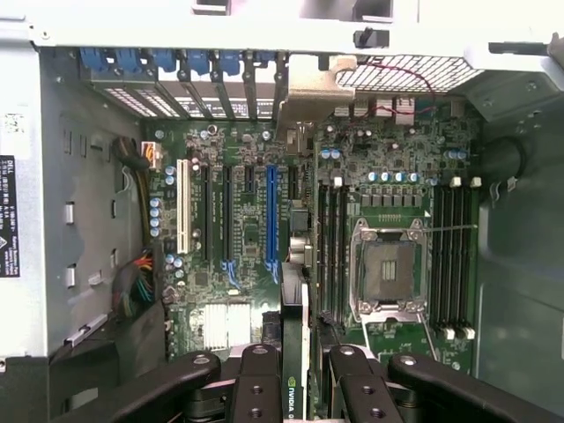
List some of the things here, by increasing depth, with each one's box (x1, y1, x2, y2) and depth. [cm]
1. multicolored wire bundle: [113, 250, 155, 318]; 27.5 cm
2. green motherboard: [145, 102, 480, 372]; 33.8 cm

